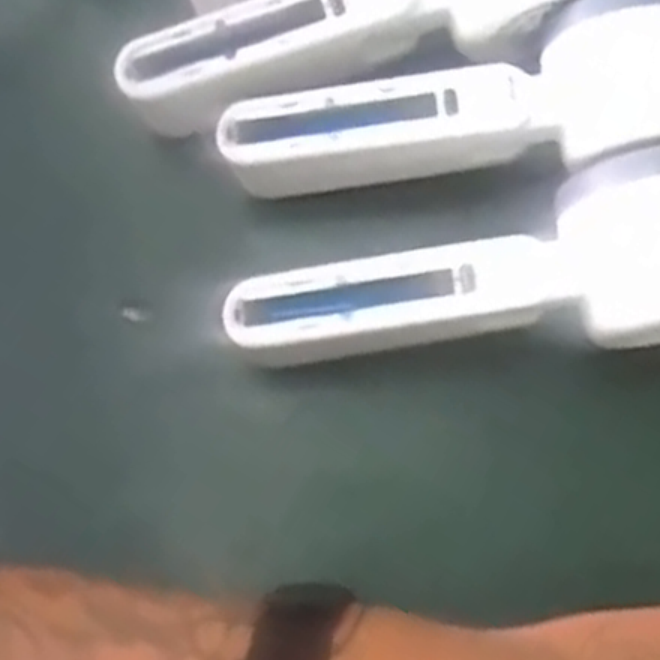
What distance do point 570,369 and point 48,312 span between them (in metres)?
0.175

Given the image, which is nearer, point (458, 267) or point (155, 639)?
point (155, 639)

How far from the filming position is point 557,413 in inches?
14.76

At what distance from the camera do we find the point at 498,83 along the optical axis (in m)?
0.364

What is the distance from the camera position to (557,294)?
1.172ft

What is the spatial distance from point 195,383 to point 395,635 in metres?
0.116

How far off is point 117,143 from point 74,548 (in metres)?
0.138

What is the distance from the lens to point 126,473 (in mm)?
384

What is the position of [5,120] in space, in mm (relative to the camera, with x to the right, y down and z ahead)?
(-114, -74, 411)

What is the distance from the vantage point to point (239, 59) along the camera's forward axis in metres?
0.375

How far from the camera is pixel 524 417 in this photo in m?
0.376

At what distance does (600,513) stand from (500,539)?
0.034 meters

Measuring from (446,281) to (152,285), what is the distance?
0.356 ft

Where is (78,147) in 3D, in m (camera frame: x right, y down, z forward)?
(-0.088, -0.065, 0.411)

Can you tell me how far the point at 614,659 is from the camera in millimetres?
300

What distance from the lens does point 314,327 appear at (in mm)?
354

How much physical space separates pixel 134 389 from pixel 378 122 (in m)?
0.120

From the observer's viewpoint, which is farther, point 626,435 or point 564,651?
point 626,435

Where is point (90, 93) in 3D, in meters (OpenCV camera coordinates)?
(-0.085, -0.084, 0.411)

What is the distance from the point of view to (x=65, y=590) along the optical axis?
1.055ft
